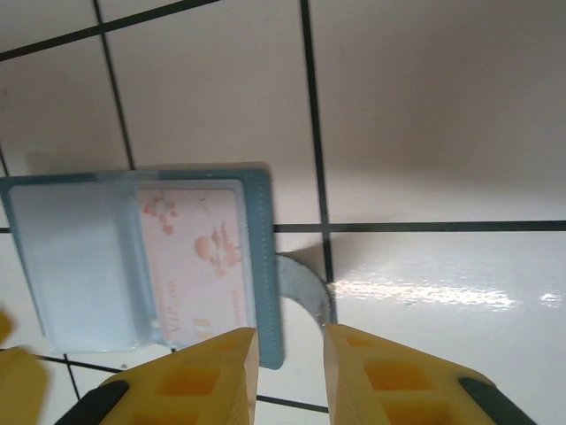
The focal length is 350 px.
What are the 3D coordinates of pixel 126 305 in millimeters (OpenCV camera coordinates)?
(-88, 50, 196)

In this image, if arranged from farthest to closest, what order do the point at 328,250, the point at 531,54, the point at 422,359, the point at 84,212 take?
the point at 84,212 → the point at 328,250 → the point at 531,54 → the point at 422,359

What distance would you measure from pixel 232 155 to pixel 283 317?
0.08 metres

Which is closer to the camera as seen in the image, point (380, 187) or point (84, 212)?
point (380, 187)

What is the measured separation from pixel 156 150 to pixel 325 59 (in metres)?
0.09

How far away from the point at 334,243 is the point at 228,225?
0.164 ft

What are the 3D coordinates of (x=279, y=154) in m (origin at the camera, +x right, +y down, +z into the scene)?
(-0.001, -0.027, 0.152)

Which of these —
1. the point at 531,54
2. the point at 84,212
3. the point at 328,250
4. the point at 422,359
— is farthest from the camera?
the point at 84,212

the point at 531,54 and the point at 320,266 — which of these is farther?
the point at 320,266

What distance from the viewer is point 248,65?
0.15m

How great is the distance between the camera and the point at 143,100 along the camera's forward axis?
0.550ft

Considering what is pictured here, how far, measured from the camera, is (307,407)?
186 millimetres

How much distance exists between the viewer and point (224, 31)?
14.5 centimetres

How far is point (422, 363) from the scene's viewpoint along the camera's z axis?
0.07 m

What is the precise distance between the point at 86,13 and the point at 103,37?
1.4 centimetres

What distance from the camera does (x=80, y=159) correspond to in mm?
192

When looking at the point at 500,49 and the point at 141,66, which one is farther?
the point at 141,66

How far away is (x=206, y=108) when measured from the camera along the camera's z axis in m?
0.16

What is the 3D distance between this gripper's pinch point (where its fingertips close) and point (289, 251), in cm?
7.3

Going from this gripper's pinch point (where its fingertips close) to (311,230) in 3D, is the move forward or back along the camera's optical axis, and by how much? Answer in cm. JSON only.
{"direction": "forward", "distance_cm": 6.4}

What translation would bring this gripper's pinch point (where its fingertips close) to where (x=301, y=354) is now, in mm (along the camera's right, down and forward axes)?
(7, 36, 84)

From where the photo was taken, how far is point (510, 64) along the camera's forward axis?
0.12 m

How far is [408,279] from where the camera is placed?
0.485 feet

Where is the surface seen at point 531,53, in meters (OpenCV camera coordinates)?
(0.081, -0.053, 0.113)

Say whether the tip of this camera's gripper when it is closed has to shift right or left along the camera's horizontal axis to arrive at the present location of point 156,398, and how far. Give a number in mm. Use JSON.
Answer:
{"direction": "left", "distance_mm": 23}

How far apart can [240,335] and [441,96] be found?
107 mm

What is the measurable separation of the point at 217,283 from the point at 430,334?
3.99 inches
